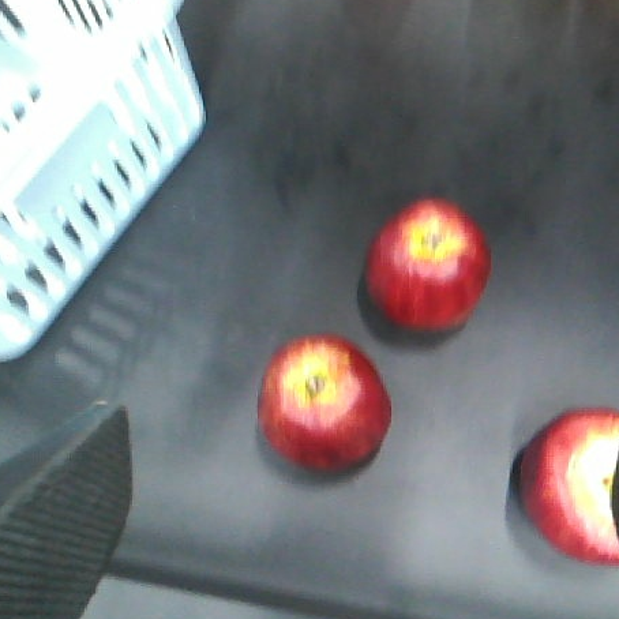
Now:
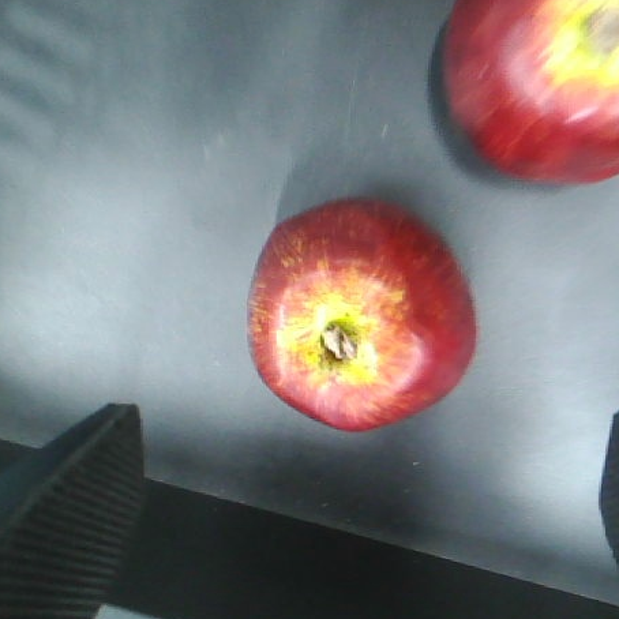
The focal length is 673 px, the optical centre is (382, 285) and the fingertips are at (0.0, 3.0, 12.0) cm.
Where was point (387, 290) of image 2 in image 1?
[341, 358]
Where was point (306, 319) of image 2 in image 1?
[298, 370]
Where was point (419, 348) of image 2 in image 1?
[358, 385]
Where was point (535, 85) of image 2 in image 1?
[404, 260]
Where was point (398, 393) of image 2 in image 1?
[348, 412]
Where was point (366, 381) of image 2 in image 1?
[330, 402]
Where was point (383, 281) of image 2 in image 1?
[339, 355]
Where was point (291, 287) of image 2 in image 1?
[291, 355]
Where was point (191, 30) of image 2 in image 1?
[225, 276]
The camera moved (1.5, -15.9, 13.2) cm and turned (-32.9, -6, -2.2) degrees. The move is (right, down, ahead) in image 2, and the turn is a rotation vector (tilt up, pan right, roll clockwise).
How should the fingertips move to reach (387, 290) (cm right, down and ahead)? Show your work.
Match in image 1: (341, 358)
Lens distortion: small
Corrected for the turn = (341, 358) rotated by (32.9, 6, 2.2) degrees = (418, -54)
Shift in y = -54 - 290 = -344 px
Pixels from centre = -54 - 285 = -339 px
Depth = (focal length * move down - pixels from centre * move ahead) / shift = (673 * (-15.9) - (-339) * 13.2) / (-344) = (-10700.7 - (-4474.8)) / (-344) = -6225.9 / (-344) = 18.1 cm
Right of the camera = (x - centre x) * depth / focal length = (387 - 382) * 18.1 / 673 = 0.1 cm
Down from the camera = (y - centre y) * depth / focal length = (290 - 285) * 18.1 / 673 = 0.1 cm
Offset = (right, down, depth) - fingertips = (0.1, 0.1, 18.1) - (0.0, 3.0, 12.0) = (0.1, -2.9, 6.1) cm
Would the fingertips close on that exact spot? no
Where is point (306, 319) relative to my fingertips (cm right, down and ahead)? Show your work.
Match in image 1: (298, 370)
Lens distortion: small
Corrected for the turn = (298, 370) rotated by (32.9, 6, 2.2) degrees = (371, -41)
Shift in y = -41 - 319 = -360 px
Pixels from centre = -41 - 285 = -326 px
Depth = (focal length * move down - pixels from centre * move ahead) / shift = (673 * (-15.9) - (-326) * 13.2) / (-360) = (-10700.7 - (-4303.2)) / (-360) = -6397.5 / (-360) = 17.8 cm
Right of the camera = (x - centre x) * depth / focal length = (306 - 382) * 17.8 / 673 = -2.0 cm
Down from the camera = (y - centre y) * depth / focal length = (319 - 285) * 17.8 / 673 = 0.9 cm
Offset = (right, down, depth) - fingertips = (-2.0, 0.9, 17.8) - (0.0, 3.0, 12.0) = (-2.0, -2.1, 5.8) cm
Would the fingertips close on that exact spot? no
